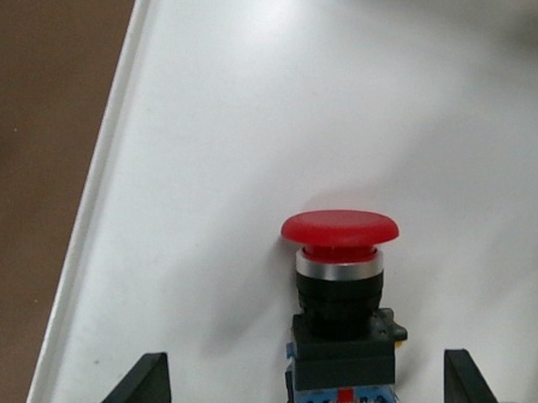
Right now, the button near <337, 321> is 0.029 meters from the gripper tips.
